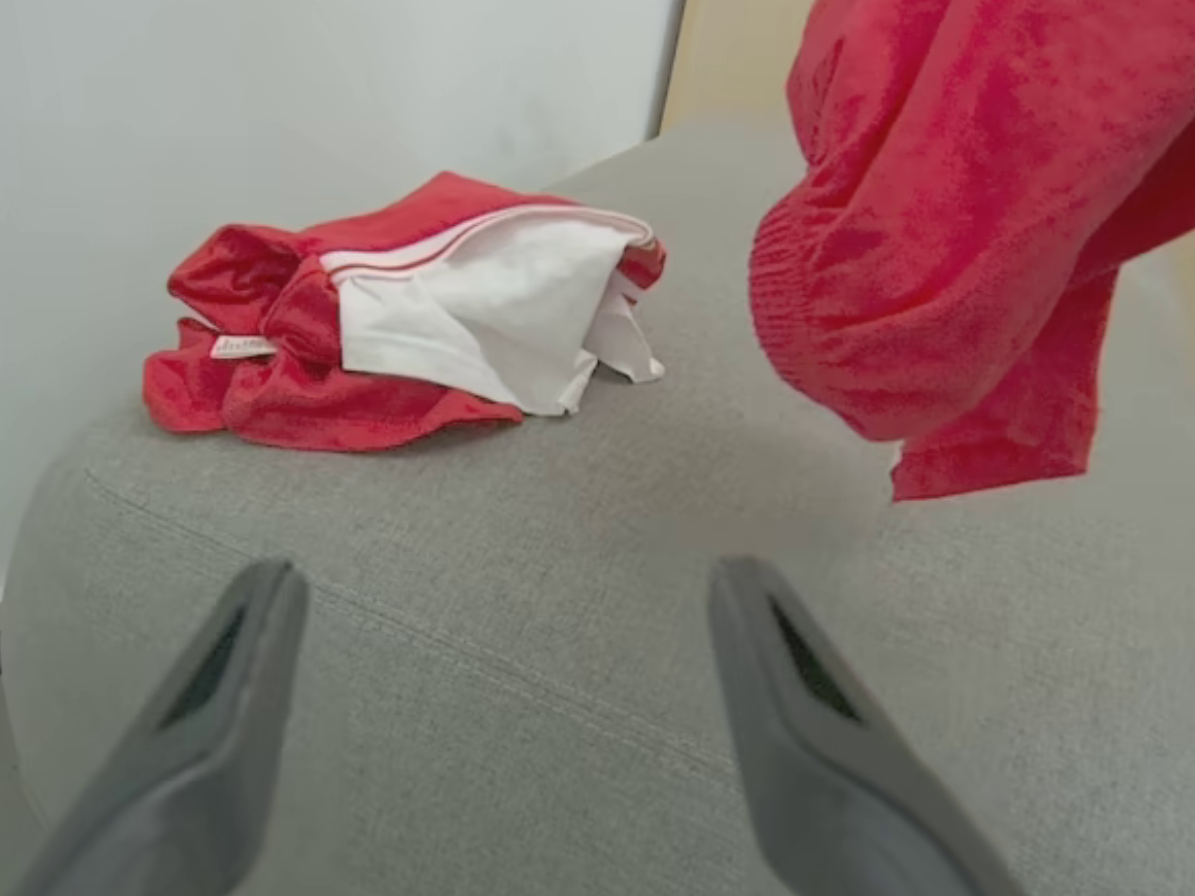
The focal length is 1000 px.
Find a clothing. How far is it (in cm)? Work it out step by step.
Position in the image: (402, 320)
Endpoints: (148, 363), (661, 263)
Apparent size = √((661 - 148)² + (363 - 263)²) = 523 px
Physical size ≈ 24.6 cm
Depth = focal length × physical size / apparent size = 1000 × 24.6 / 523 = 47.0 cm
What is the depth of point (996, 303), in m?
0.235
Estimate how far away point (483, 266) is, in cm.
44.8
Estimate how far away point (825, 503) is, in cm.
42.6
